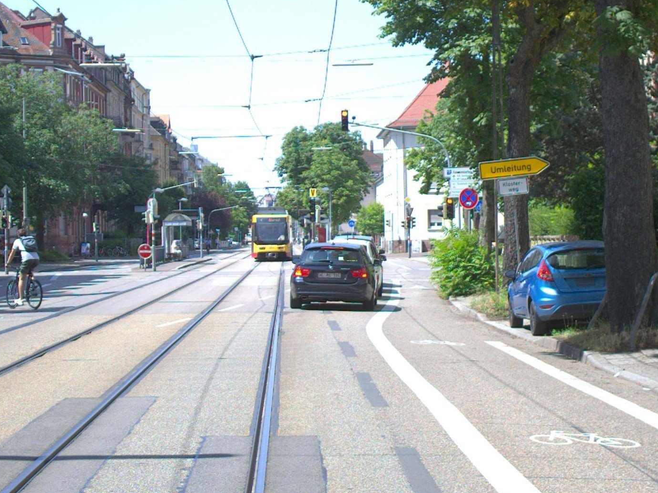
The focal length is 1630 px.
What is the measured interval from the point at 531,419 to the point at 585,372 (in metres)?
5.47

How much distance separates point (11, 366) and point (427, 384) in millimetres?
5458

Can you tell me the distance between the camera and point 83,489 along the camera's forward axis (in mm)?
9753

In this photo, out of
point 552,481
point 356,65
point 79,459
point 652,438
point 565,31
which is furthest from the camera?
point 356,65

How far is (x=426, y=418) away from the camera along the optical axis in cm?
1354

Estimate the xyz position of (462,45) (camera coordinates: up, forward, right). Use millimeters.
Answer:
(4949, 40473, 3300)

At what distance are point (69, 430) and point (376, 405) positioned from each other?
3.07 metres

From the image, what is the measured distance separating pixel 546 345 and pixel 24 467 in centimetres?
1430

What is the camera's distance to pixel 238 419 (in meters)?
13.5

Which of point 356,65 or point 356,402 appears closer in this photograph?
point 356,402

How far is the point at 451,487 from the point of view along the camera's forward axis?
993 centimetres

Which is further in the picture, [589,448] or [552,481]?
[589,448]

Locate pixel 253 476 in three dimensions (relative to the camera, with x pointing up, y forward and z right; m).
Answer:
(-1.44, 10.25, -0.47)

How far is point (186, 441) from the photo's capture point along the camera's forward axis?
12075mm

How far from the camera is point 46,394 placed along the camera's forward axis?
51.8ft

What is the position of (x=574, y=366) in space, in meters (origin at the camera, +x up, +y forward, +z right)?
(-1.45, 19.83, 2.99)

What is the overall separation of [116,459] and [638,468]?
3513 millimetres

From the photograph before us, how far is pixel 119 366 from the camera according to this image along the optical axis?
19.2 metres

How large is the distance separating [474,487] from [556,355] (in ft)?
39.1

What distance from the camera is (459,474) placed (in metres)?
10.3

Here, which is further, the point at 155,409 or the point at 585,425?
the point at 155,409

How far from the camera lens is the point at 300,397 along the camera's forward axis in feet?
50.6

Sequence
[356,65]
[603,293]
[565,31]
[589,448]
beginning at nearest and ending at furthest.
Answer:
[589,448], [603,293], [565,31], [356,65]
